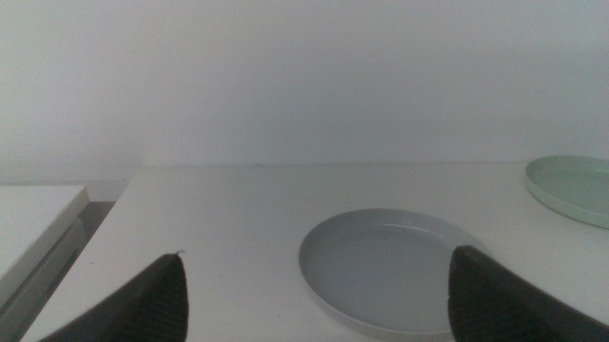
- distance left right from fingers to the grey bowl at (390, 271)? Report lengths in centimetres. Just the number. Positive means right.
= +7.7
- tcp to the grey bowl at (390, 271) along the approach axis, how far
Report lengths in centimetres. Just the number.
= 24.2
